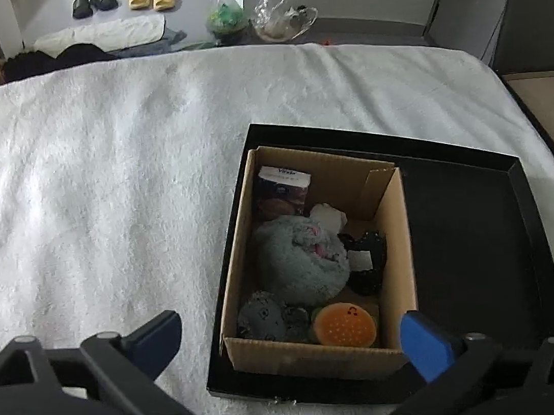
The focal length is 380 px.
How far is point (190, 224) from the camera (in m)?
0.41
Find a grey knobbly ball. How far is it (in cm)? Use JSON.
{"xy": [261, 319], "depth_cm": 31.6}
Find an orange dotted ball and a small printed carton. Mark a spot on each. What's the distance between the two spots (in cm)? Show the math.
Orange dotted ball: at (343, 326), depth ~ 31.4 cm
Small printed carton: at (284, 191), depth ~ 36.2 cm
Offset across the image ~ 12.9 cm
Depth offset = 36.2 - 31.4 = 4.8 cm
Total distance = sqrt(offset across the image**2 + depth offset**2) = sqrt(12.9**2 + 4.8**2) = 13.8 cm
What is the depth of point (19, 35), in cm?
124.8
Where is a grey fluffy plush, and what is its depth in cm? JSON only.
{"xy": [299, 255], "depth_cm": 32.2}
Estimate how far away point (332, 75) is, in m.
0.59
